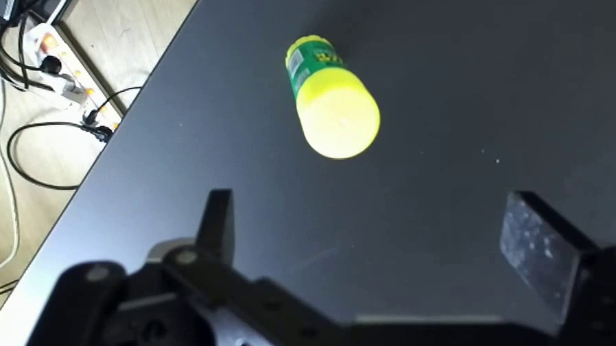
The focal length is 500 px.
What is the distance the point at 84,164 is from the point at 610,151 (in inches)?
40.38

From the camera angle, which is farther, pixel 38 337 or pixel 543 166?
pixel 543 166

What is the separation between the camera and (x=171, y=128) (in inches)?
12.24

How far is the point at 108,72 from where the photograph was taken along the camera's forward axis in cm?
101.9

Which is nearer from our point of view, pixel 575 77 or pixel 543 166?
pixel 575 77

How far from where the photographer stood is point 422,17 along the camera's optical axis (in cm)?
29.8

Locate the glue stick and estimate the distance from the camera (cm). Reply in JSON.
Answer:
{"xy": [335, 100], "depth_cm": 19.6}

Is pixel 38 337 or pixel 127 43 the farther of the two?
pixel 127 43

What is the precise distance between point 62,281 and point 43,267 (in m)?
0.279

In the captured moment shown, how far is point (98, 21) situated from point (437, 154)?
86.6cm

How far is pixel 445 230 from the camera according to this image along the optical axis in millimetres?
360

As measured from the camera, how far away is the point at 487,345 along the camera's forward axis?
0.094m

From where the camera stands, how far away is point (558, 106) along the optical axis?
32.9 centimetres

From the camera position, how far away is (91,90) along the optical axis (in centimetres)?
100.0

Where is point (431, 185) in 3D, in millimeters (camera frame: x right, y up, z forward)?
(83, -8, 344)

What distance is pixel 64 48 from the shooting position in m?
0.954

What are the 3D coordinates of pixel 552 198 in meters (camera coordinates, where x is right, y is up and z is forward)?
(0.167, -0.017, 0.357)

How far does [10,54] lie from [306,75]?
97.2cm
